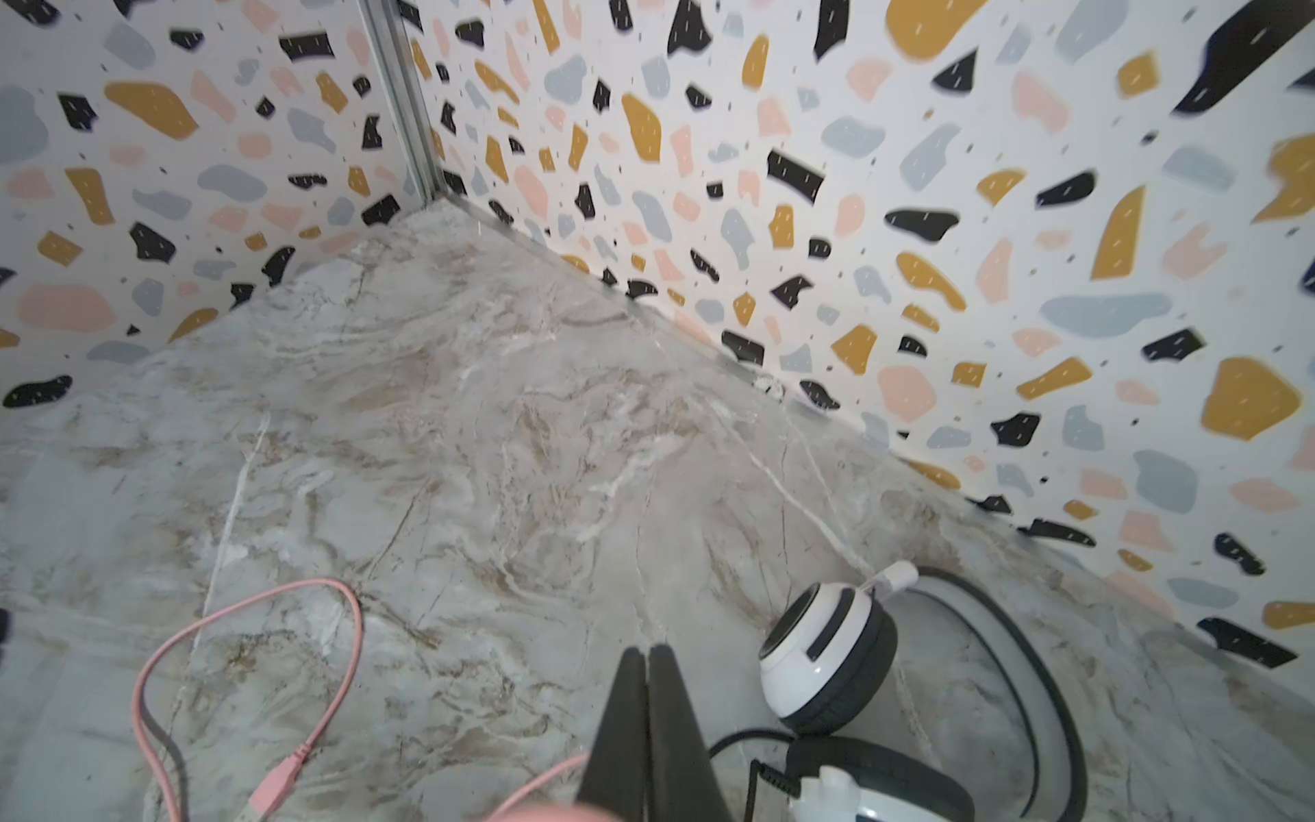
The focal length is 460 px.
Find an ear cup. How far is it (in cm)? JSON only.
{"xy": [846, 692], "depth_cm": 27.2}
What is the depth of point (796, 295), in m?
0.47
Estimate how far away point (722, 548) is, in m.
0.41
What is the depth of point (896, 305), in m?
0.41
